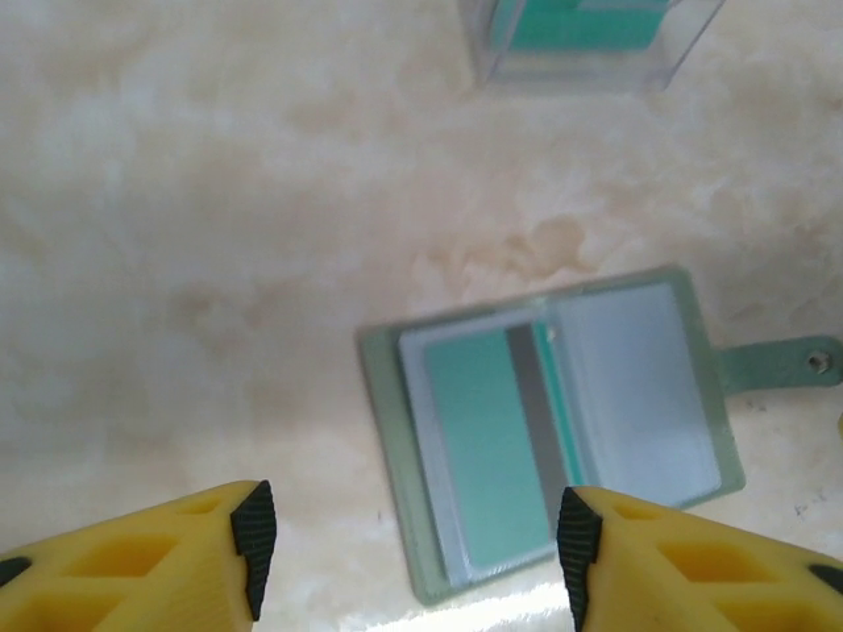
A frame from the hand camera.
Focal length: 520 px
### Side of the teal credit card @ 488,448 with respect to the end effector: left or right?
From what I can see, right.

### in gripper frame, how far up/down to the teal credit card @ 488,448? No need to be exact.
Shift 6 centimetres down.

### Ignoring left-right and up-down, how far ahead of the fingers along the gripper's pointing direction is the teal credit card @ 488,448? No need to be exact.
Estimated 9 centimetres.

